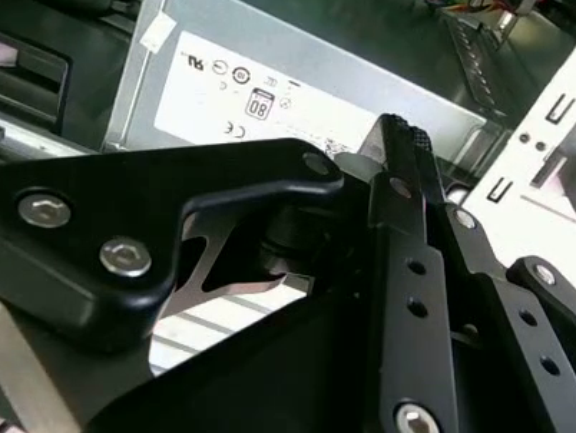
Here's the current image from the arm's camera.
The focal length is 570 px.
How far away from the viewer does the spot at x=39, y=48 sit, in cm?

22.0

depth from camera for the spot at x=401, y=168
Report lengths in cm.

13.1

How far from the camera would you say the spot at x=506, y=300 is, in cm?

9.3

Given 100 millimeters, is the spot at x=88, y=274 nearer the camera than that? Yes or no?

yes

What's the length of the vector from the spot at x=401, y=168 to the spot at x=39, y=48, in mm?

158

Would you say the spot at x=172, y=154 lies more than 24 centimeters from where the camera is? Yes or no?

no

